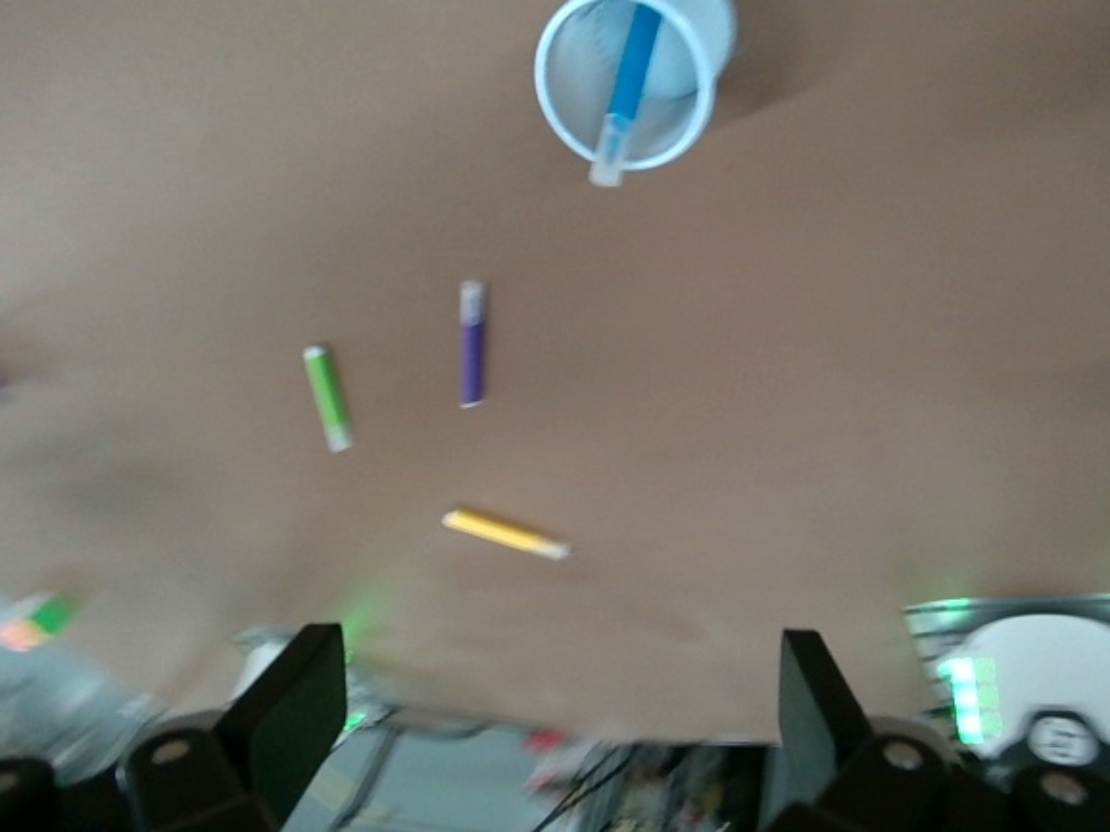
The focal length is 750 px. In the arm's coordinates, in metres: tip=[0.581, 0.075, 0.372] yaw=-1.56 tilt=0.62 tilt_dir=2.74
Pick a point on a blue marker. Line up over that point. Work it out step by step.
Blue marker: at (642, 35)
Going straight down, the gripper lands at: (765, 94)
Error right in the picture ≈ -0.065 m
Error up in the picture ≈ 0.043 m
Picture right, in the arm's axes = (cos(yaw), sin(yaw)) = (cos(-1.56), sin(-1.56)) = (0.011, -1.000)
Picture up, in the arm's axes = (-sin(yaw), cos(yaw)) = (1.000, 0.011)
Move = error right × picture right + error up × picture up = -0.065 × (0.011, -1.000) + 0.043 × (1.000, 0.011) = (0.042, 0.065) m
Goal = tip + move = (0.581, 0.075) + (0.042, 0.065) = (0.623, 0.140) m
Length of the move = √(0.042² + 0.065²) = 0.077 m
Lined up before the move (within 0.02 m)? 0.077 ≥ 0.02, so no
